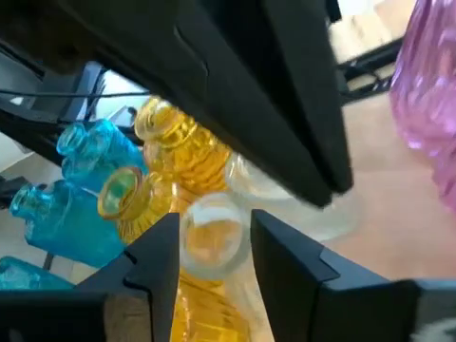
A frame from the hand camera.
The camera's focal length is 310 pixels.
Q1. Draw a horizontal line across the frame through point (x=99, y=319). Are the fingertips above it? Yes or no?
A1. Yes

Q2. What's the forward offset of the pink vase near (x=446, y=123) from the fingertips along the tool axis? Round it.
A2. 3 inches

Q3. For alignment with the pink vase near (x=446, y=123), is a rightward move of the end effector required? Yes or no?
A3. Yes

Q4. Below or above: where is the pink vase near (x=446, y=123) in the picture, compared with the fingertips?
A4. Above

